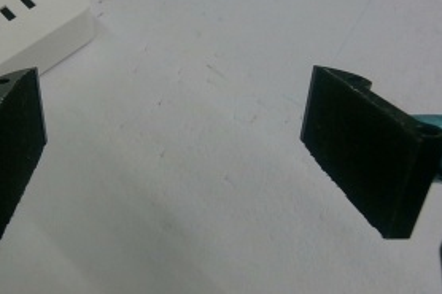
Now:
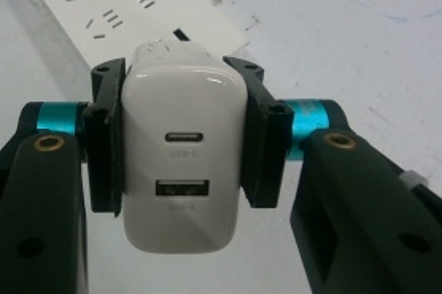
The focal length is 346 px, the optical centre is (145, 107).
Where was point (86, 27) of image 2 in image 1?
out of view
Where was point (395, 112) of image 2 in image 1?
[228, 67]
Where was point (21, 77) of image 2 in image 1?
out of view
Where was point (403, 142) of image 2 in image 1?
[234, 92]
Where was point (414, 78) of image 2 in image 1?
[242, 39]
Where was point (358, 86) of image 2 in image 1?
[198, 48]
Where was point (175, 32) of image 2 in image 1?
out of view
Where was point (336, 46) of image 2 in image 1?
[179, 15]
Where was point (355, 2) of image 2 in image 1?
out of view
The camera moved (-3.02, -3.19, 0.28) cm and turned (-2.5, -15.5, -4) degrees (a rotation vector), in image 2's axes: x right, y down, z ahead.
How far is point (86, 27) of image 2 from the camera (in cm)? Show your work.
Match in image 1: out of view, so can't triangulate
Depth by eye ~ 22.6 cm
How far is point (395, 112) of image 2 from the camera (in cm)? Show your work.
Match in image 1: (228, 67)
Lens distortion: small
Corrected for the turn = (228, 67) rotated by (2.5, 15.5, 4) degrees = (341, 56)
Disparity in y = 56 - 112 = -56 px
Pixels from centre = 56 - 107 = -51 px
Depth = (focal length * move down - pixels from centre * move ahead) / disparity = (346 * (-3.19) - (-51) * 0.28) / (-56) = (-1103.74 - (-14.28)) / (-56) = -1089.46 / (-56) = 19.5 cm
